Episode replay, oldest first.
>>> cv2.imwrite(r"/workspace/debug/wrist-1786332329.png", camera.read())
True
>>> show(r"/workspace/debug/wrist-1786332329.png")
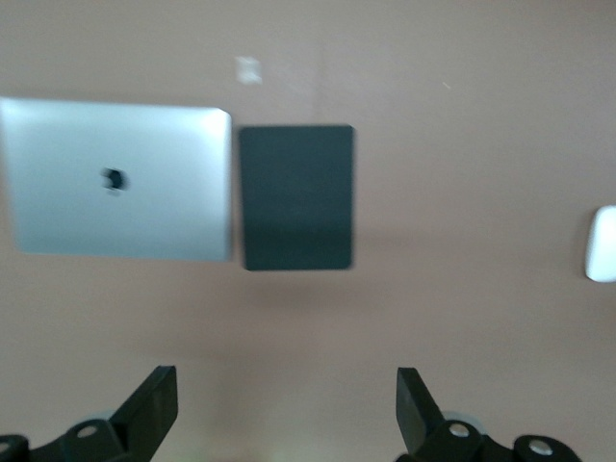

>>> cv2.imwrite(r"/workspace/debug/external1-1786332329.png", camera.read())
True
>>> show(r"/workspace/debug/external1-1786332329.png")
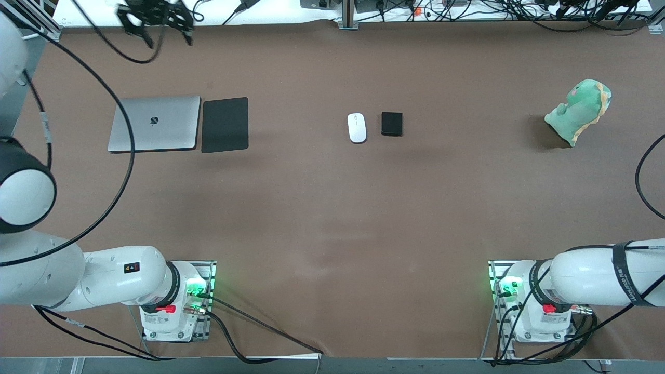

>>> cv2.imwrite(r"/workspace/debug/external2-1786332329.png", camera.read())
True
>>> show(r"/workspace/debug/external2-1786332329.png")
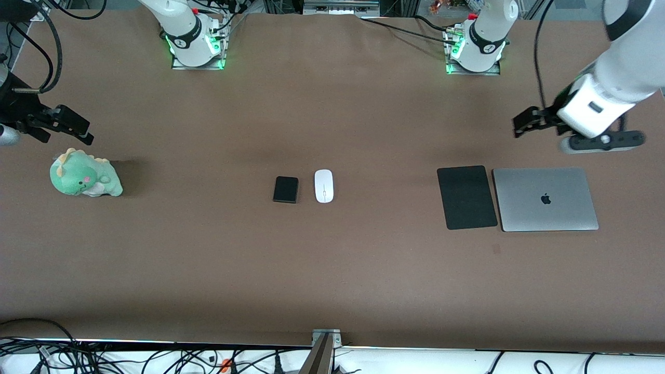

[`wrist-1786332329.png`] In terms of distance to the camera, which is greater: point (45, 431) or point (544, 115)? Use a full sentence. Of the two, point (45, 431) and point (544, 115), the farther is point (45, 431).
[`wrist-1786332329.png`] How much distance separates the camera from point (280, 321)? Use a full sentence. In camera coordinates, point (280, 321) has a depth of 57.4 centimeters.
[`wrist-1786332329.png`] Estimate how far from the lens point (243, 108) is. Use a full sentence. The distance between the lens and point (243, 108) is 50.1 centimeters.
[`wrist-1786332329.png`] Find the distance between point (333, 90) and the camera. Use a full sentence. From where the picture was taken, point (333, 90) is about 49.7 centimeters away.
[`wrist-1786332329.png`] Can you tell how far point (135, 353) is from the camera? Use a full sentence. The depth of point (135, 353) is 58.3 centimeters.
